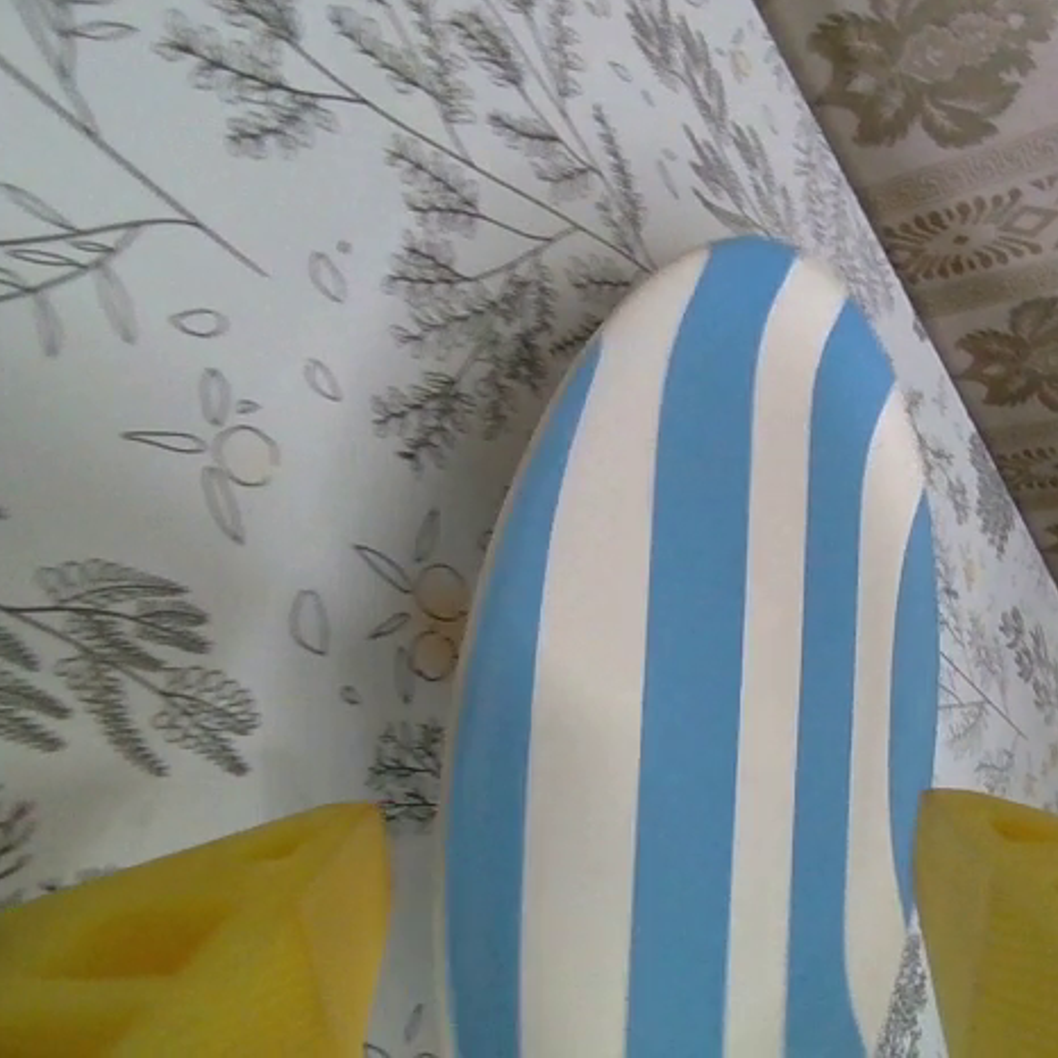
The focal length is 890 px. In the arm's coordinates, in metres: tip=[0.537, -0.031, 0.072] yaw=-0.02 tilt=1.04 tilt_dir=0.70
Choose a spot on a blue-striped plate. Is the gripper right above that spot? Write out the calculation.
Blue-striped plate: at (693, 720)
Where the gripper would land: (497, 816)
Gap right in the image: about 0.060 m
Gap up in the image: about 0.008 m
Image right, in the arm's axes = (cos(yaw), sin(yaw)) = (cos(-0.02), sin(-0.02)) = (1.000, -0.020)
Image up, in the arm's axes = (-sin(yaw), cos(yaw)) = (0.020, 1.000)
Move = gap right * image right + gap up * image up = 0.060 * (1.000, -0.020) + 0.008 * (0.020, 1.000) = (0.060, 0.007) m
New position = tip + move = (0.537, -0.031) + (0.060, 0.007) = (0.597, -0.024) m
Length of the move = sqrt(0.060^2 + 0.007^2) = 0.060 m
Lined up (within 0.02 m)? 0.060 >= 0.02, so no
